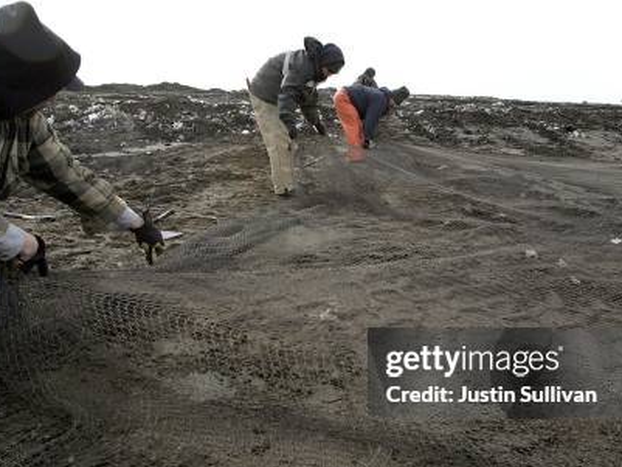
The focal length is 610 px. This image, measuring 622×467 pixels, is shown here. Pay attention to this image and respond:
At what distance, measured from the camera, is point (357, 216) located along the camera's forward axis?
4.40m

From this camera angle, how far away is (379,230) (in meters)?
4.06

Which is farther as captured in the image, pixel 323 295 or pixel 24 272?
pixel 323 295

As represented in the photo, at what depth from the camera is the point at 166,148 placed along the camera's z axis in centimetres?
829

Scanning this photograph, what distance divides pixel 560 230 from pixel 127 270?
8.87 ft

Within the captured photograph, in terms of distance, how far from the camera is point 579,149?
31.8ft

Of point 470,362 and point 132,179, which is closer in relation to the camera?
point 470,362

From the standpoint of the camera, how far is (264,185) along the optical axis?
5808 mm

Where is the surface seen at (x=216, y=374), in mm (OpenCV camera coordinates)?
(-322, 480, 2046)

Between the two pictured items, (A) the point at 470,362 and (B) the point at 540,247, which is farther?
(B) the point at 540,247

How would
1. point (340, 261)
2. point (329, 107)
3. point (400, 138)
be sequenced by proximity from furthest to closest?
point (329, 107) > point (400, 138) > point (340, 261)

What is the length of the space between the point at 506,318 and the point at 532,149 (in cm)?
738

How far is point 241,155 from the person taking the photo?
7154 millimetres

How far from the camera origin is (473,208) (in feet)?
14.7

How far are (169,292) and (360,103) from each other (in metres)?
4.20

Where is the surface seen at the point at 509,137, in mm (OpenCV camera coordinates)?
(3217, -1552, 10225)

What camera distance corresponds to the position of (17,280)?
6.50 feet

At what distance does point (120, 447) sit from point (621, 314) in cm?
215

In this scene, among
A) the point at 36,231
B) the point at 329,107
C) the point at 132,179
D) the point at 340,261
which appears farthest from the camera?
the point at 329,107

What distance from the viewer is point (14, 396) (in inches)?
71.0

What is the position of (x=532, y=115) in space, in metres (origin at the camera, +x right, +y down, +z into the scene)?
(4.42, -2.34, 12.62)

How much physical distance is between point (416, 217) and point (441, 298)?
158 cm

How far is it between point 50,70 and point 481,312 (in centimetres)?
193
